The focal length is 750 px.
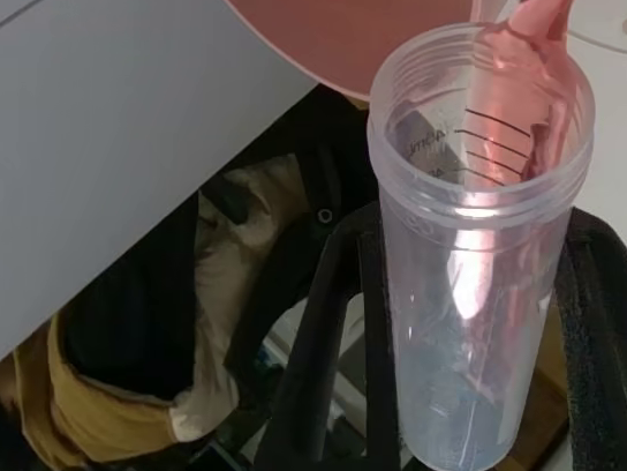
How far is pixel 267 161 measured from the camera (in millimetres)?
1081

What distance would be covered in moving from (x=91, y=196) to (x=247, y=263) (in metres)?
0.46

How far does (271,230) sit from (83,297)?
10.46 inches

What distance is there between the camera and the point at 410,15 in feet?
0.87

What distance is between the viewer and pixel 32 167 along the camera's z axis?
1.731 ft

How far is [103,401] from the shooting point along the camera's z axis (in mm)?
1039

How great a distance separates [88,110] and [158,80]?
0.220ft

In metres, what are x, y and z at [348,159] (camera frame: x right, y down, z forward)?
(0.059, -0.118, 1.174)

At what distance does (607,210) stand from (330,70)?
0.15 m

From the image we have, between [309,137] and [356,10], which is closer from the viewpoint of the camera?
[356,10]

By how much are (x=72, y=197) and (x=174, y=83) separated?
120 millimetres

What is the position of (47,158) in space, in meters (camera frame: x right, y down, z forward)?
(-0.178, -0.052, 0.536)

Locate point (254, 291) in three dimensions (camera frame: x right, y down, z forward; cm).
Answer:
(-8.2, 8.2, 110.5)

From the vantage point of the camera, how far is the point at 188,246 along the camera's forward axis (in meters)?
1.05

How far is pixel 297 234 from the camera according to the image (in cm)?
112.5

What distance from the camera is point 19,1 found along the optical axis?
397 mm

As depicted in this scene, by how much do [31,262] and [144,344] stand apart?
1.368 ft

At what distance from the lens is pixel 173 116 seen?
0.64 m

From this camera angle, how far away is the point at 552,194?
9.8 centimetres
